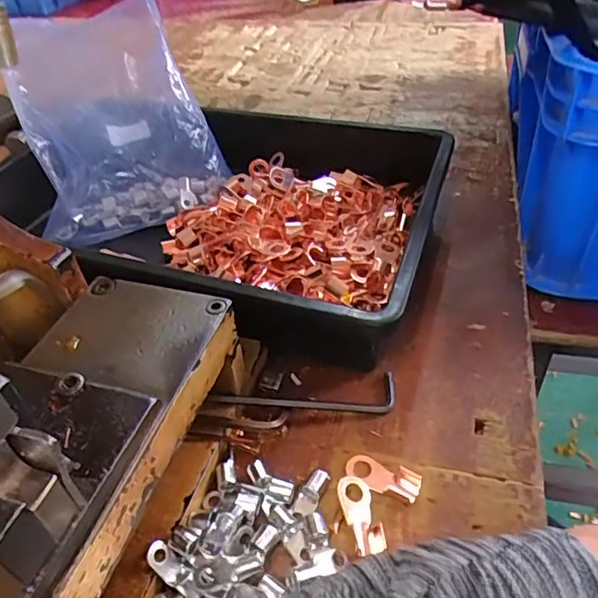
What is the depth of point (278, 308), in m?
0.402
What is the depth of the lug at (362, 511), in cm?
27.7
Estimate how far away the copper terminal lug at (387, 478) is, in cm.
29.1
